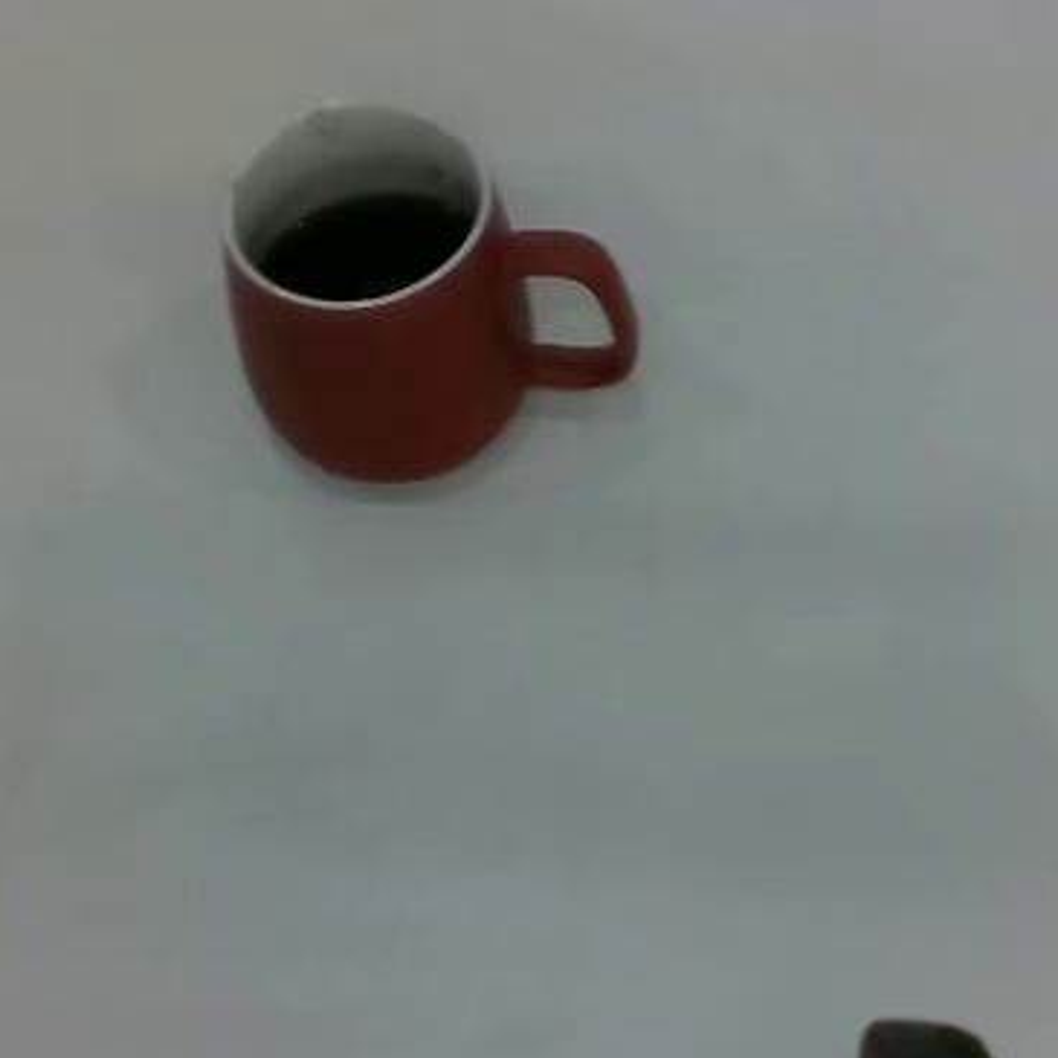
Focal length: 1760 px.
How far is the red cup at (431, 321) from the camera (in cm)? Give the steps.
Physical size ≈ 11.4 cm
Edges: (321, 112), (491, 435)
Size in the image = √((491 − 321)² + (435 − 112)²) = 365 px
Distance = focal length × physical size ÷ size in the image = 1760 × 11.4 ÷ 365 = 55.0 cm
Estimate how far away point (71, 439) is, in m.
0.58
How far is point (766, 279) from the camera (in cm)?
60.1
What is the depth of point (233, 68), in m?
0.66
